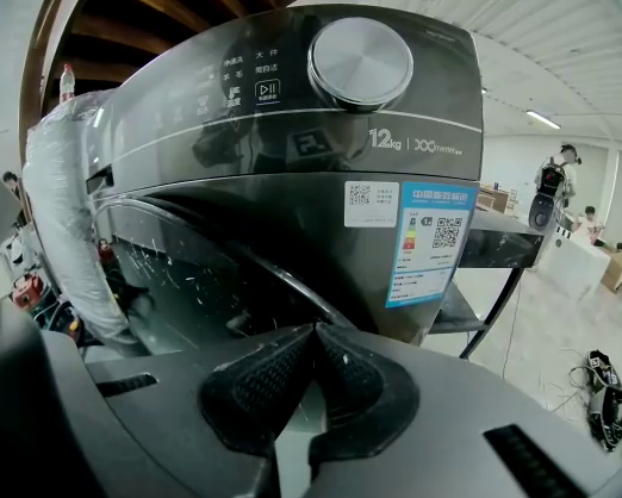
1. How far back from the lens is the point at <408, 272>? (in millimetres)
138 mm
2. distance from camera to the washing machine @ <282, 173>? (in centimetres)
11.8 cm
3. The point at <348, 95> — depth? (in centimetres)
8.0 cm
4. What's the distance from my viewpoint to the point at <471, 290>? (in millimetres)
1154 mm
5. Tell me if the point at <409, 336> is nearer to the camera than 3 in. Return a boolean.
false
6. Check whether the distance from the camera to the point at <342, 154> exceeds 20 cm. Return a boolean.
false
